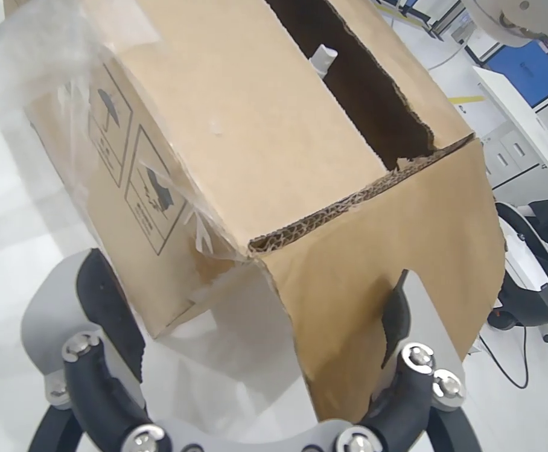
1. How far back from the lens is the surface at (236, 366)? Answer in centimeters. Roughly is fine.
About 23 centimeters.
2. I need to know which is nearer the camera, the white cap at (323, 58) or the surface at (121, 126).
Going with the surface at (121, 126).
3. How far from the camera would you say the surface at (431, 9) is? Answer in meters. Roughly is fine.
Estimated at 4.51 meters.
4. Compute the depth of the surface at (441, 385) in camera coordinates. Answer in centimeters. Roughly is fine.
Close to 8 centimeters.
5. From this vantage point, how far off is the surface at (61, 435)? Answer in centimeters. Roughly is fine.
Estimated at 6 centimeters.
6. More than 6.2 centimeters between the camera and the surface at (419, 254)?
Yes
